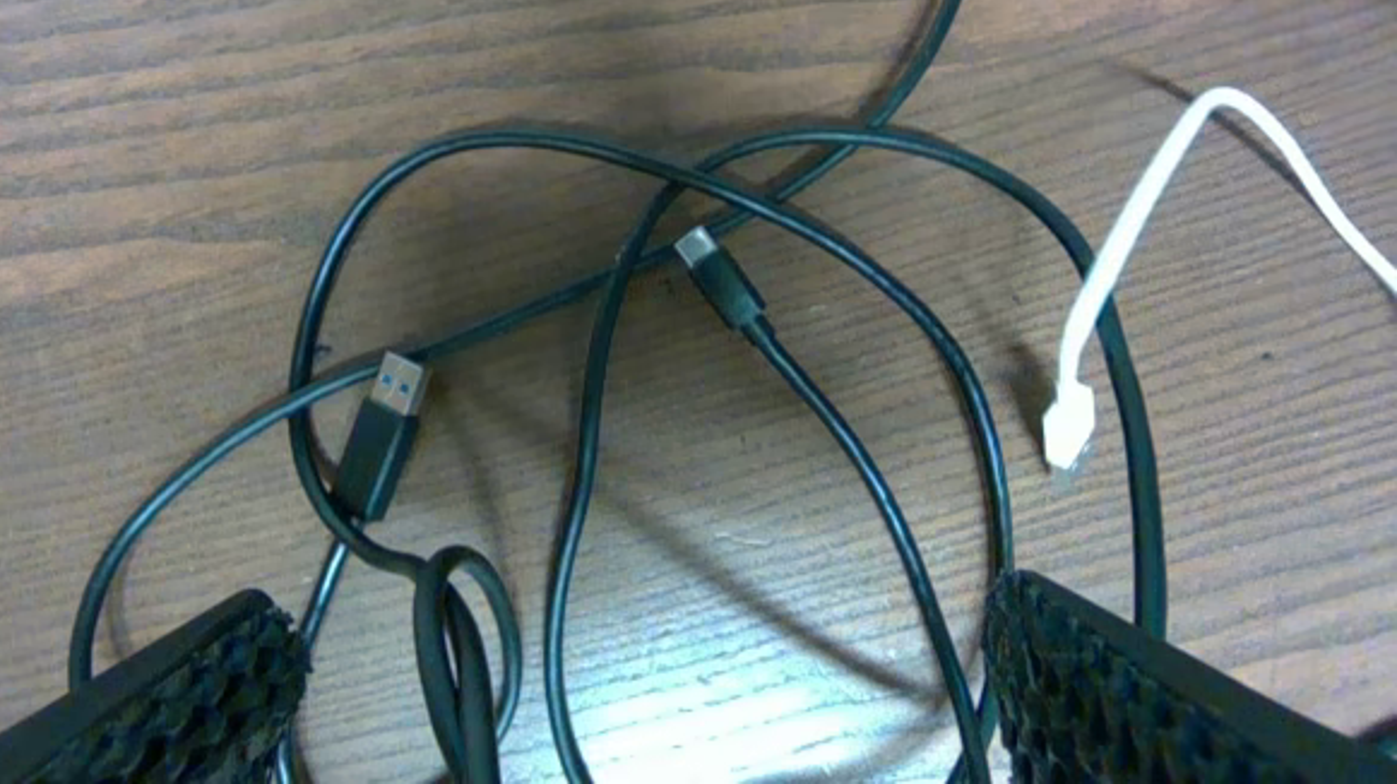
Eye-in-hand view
Facing the same way as the lens, would the black USB plug at <383, 431> be off to your left or right? -> left
Working right-to-left across the frame, which of the black USB plug at <383, 431> and the white plug at <1073, 410> gets handled last, the black USB plug at <383, 431> or the white plug at <1073, 410>? -> the black USB plug
The white plug at <1073, 410> should sit in the middle of the final image. Trimming is not allowed, only adding canvas: which side, right or left? -> right
